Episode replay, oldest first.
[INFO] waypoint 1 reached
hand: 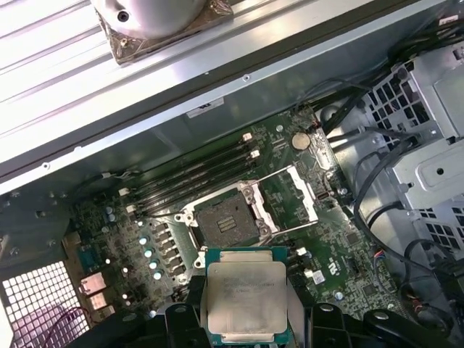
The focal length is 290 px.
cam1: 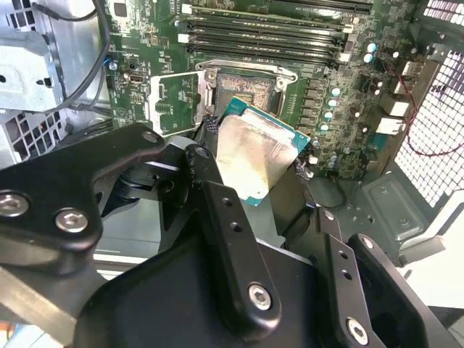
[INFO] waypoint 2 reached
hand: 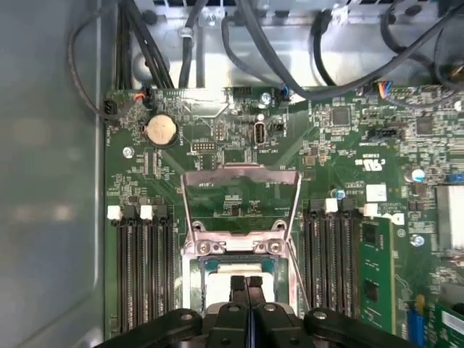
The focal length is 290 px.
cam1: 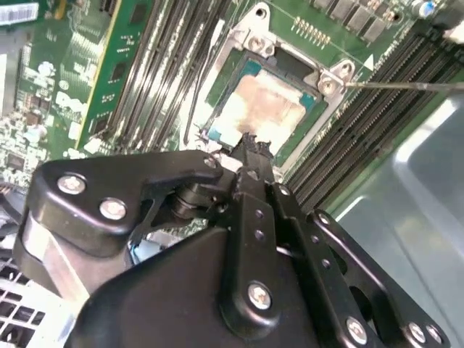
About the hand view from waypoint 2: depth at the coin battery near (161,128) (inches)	7.5
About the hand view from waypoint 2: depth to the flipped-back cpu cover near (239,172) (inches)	7.6
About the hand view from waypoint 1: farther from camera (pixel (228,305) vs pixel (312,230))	pixel (312,230)
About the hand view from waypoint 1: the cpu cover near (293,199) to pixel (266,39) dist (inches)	7.9
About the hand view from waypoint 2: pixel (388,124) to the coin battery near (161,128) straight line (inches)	6.1
